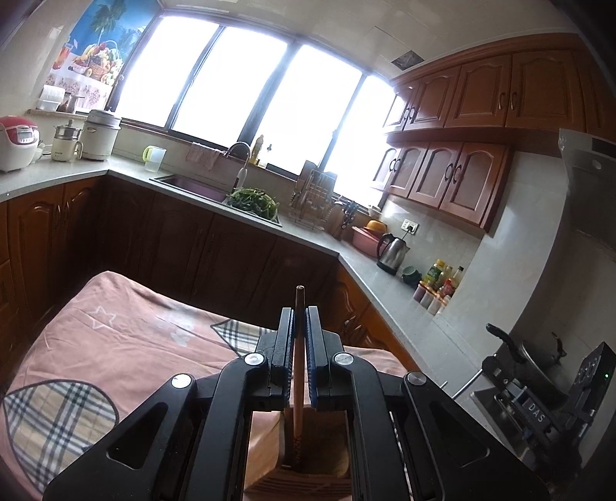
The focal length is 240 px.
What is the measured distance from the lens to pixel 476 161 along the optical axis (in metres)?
0.835

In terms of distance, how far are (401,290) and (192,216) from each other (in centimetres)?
115.7

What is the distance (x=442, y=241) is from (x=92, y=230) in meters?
2.126

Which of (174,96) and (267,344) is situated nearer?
(267,344)

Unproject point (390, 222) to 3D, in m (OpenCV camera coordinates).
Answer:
(0.779, -0.253, 1.864)

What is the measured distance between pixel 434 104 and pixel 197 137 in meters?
1.710

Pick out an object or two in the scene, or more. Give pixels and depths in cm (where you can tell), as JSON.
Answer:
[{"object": "wooden chopstick", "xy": [298, 370]}, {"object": "wooden holder", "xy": [308, 462]}, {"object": "pink cloth", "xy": [126, 338], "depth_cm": 30.7}]

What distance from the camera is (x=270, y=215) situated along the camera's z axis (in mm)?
1407

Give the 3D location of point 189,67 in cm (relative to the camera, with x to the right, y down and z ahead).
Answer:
(-89.7, -154.8, 138.2)

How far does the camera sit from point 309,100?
5.511 feet

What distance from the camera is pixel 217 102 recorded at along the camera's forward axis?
1.569 m

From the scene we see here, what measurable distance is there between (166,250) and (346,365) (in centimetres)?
132.9

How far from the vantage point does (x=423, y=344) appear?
2.125 ft

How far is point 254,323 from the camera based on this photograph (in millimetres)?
1432

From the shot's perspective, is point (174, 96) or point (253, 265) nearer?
point (253, 265)

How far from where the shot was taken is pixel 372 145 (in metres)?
1.861

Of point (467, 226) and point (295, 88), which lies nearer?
point (467, 226)

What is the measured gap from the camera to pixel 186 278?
1.260m
